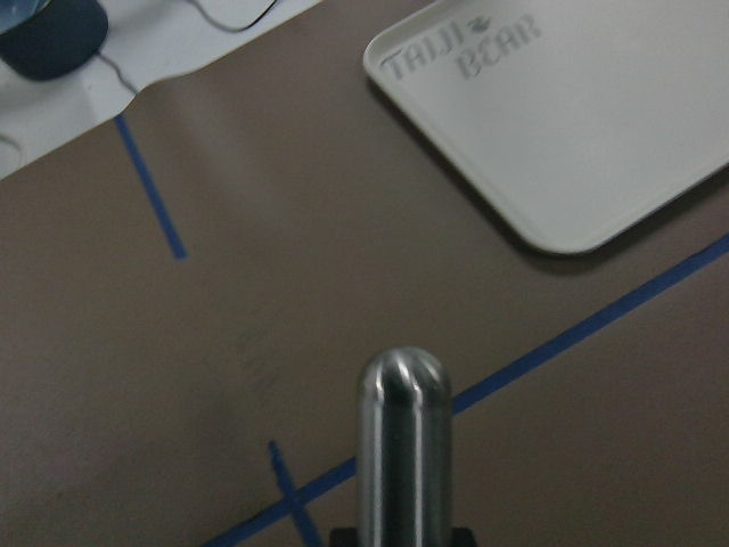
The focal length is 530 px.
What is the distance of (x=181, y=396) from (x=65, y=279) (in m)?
0.16

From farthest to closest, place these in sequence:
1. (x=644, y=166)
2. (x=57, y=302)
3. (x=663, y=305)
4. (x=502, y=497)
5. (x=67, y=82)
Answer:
(x=67, y=82) → (x=57, y=302) → (x=644, y=166) → (x=663, y=305) → (x=502, y=497)

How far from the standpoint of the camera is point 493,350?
335 millimetres

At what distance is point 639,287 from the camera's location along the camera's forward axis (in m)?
0.33

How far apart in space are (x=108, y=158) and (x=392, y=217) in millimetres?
276

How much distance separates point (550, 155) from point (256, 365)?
258 mm

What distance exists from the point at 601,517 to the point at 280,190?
31.1cm

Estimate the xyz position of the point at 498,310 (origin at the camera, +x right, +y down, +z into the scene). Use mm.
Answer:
(87, 22, 345)

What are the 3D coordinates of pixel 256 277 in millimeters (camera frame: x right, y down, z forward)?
(-80, 1, 393)

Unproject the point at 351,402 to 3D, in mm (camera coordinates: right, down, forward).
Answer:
(-9, 80, 338)

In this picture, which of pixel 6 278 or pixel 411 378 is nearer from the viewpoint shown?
pixel 411 378

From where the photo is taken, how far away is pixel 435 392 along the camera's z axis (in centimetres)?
10.7

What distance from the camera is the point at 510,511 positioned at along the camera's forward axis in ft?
0.97

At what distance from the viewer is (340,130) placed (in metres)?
0.44

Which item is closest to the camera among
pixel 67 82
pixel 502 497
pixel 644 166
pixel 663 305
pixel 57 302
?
pixel 502 497

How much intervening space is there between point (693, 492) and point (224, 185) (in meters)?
0.38

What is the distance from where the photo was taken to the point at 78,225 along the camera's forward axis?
0.45 metres

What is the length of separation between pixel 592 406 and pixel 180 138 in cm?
39.4

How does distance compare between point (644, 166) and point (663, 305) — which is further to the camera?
point (644, 166)

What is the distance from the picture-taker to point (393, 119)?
1.413 ft

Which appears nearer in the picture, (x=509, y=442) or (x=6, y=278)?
(x=509, y=442)

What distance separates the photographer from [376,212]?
1.304ft

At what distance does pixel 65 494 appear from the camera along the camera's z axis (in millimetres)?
350
